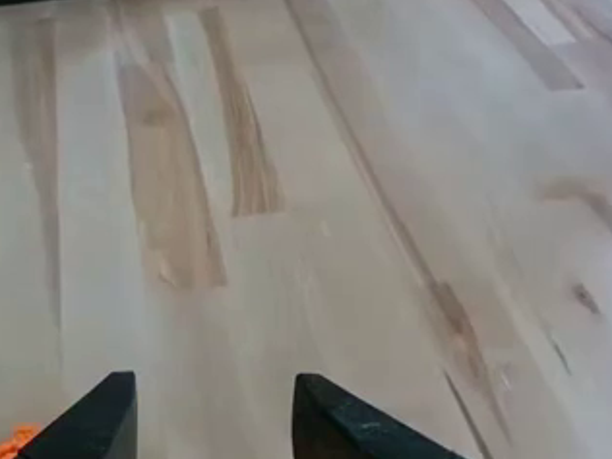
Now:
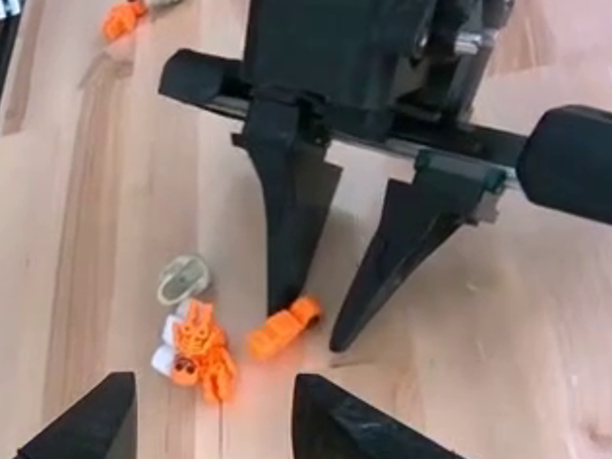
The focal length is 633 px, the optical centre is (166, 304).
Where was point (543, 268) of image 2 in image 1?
[274, 382]
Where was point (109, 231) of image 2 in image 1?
out of view
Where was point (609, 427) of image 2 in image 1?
out of view
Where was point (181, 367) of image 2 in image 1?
out of view
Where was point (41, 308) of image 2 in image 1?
out of view
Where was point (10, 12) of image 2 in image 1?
out of view
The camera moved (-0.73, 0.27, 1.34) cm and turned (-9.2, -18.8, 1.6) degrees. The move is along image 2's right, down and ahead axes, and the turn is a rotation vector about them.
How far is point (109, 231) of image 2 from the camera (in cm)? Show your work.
Match in image 1: out of view, so can't triangulate
Depth by eye: about 33.3 cm
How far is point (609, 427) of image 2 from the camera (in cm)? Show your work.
Match in image 1: out of view, so can't triangulate
Depth by eye: about 21.1 cm
